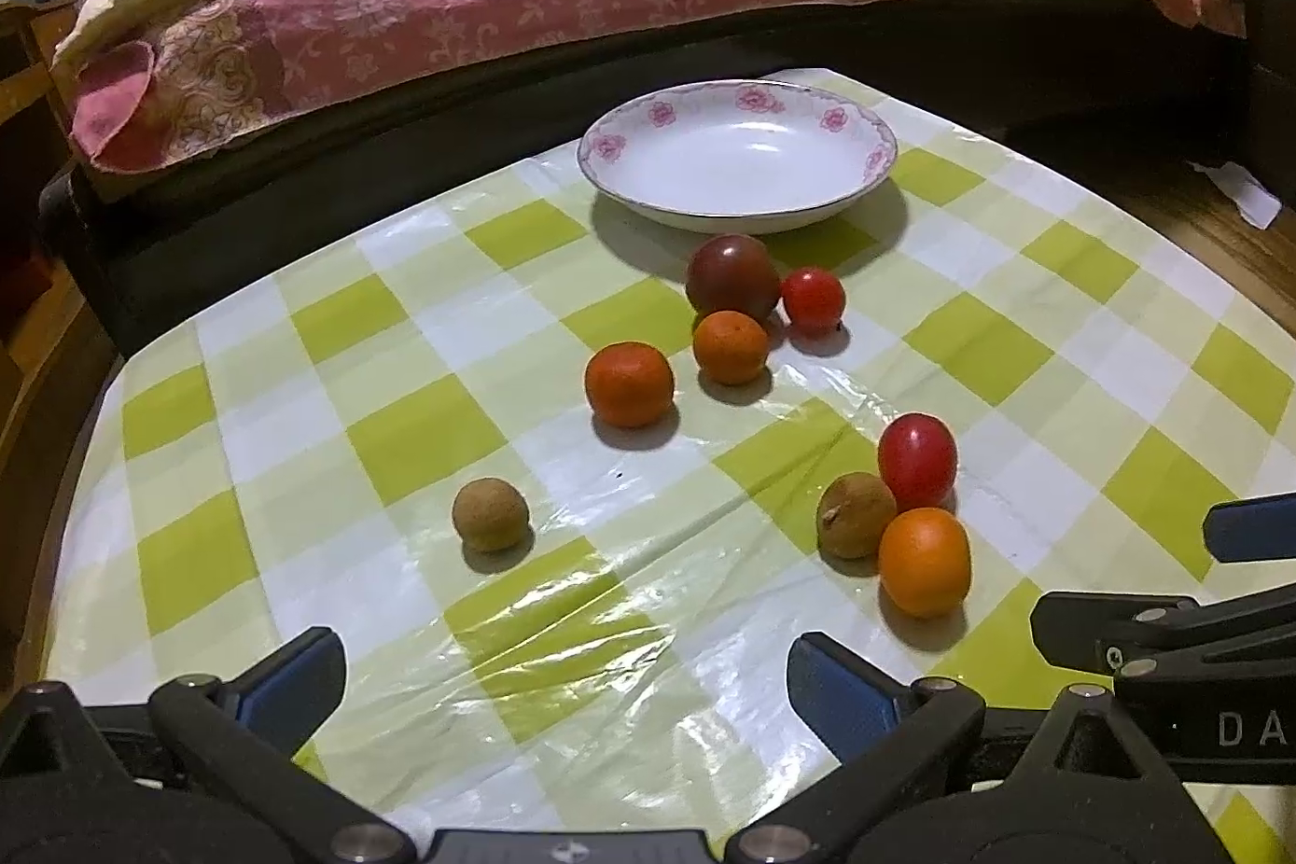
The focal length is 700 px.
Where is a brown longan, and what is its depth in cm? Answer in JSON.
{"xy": [490, 514], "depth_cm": 23.2}
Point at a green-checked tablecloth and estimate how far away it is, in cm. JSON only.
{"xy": [397, 444], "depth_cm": 28.7}
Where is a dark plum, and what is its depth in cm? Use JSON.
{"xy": [732, 278], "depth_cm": 27.8}
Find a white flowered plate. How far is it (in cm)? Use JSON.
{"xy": [737, 155], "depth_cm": 39.0}
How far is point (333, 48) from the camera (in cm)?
36.3
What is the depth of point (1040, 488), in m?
0.22
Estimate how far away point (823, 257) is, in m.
0.33
